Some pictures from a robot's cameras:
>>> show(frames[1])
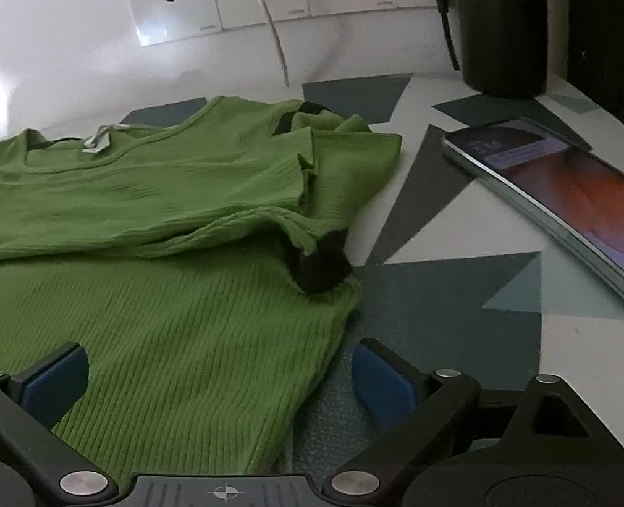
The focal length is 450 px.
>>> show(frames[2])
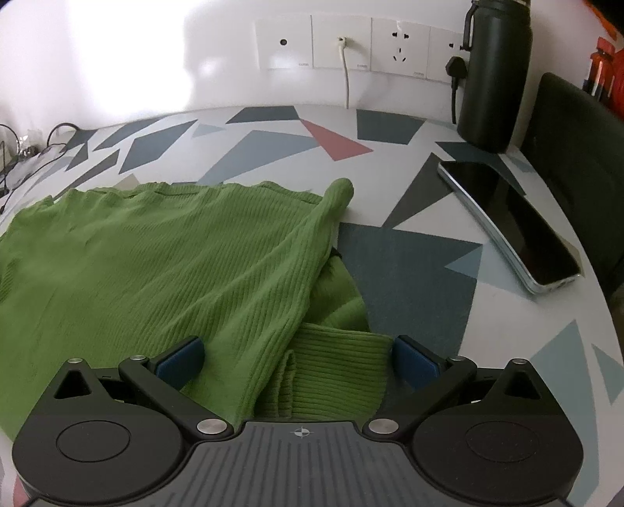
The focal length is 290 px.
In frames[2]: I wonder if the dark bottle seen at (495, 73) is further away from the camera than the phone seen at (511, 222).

Yes.

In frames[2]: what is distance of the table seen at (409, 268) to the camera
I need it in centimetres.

18.7 centimeters.

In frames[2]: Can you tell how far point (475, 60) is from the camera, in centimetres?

24.3 centimeters.

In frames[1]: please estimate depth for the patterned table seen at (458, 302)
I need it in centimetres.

18.5 centimeters.

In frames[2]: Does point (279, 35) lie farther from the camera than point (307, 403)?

Yes.

